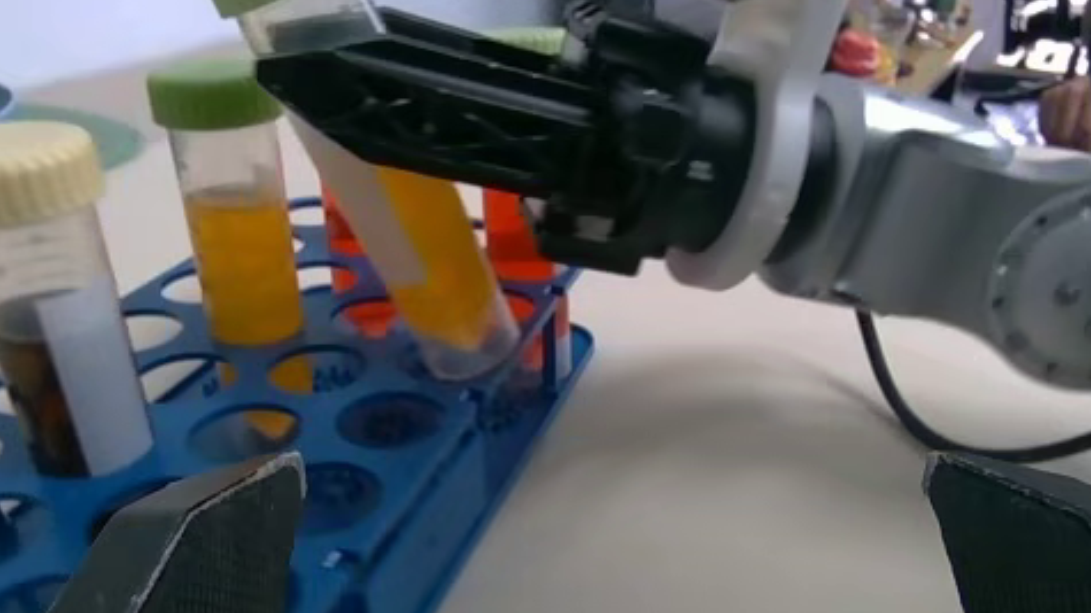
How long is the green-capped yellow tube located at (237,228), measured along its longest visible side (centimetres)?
Around 7.9 centimetres long.

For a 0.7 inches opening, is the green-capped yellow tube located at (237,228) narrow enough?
no

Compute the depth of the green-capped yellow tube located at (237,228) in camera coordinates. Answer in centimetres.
The camera is 24.8 centimetres from the green-capped yellow tube located at (237,228).

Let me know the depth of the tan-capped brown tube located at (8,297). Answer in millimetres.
Around 184 millimetres.

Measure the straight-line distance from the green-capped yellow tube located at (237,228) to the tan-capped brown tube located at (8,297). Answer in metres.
Just about 0.074 metres.

